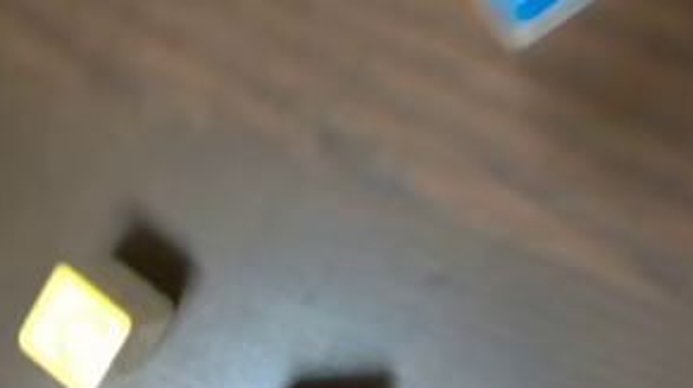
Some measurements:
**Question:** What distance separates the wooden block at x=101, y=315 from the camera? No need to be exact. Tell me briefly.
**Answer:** The depth is 9 in.

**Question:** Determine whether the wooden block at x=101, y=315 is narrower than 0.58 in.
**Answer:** no

